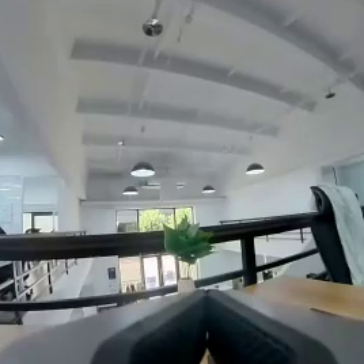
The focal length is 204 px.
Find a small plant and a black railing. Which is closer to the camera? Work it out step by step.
Small plant: pixel (189, 241), depth ≈ 48.9 cm
Black railing: pixel (40, 243), depth ≈ 58.7 cm
Compare the depths: 48.9 < 58.7
Answer: small plant
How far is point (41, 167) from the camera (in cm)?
443.5
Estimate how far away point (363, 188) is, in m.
4.802
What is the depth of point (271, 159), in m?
6.314
